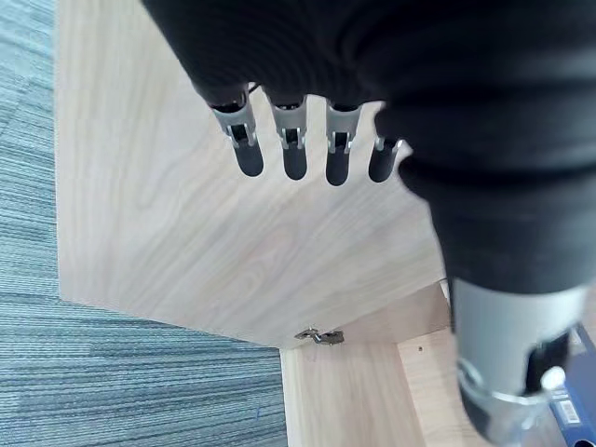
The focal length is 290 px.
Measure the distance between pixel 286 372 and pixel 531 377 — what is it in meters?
0.533

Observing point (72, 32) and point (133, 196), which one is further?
point (133, 196)

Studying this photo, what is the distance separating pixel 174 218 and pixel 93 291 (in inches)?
7.81

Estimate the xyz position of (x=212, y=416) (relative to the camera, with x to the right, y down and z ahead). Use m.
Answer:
(-0.143, 0.274, 0.454)

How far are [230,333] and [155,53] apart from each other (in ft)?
1.327

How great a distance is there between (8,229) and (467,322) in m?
0.587

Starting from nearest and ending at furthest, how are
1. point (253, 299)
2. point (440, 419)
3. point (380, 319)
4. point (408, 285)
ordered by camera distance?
point (408, 285) → point (253, 299) → point (380, 319) → point (440, 419)

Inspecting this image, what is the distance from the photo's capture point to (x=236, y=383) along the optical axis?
49.6 centimetres

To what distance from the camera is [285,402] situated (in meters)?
0.526

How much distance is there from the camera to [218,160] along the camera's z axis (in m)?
0.209

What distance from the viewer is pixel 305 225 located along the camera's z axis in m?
0.262

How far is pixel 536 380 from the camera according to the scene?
0.062 m

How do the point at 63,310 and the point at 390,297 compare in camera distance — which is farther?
the point at 63,310

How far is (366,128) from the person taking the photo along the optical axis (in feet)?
0.610

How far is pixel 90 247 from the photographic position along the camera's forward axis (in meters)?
0.292

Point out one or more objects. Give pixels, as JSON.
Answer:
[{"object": "wooden door panel", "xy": [187, 234]}]

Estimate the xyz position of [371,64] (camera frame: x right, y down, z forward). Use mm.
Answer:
(12, -32, 52)

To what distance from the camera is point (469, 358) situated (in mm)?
68
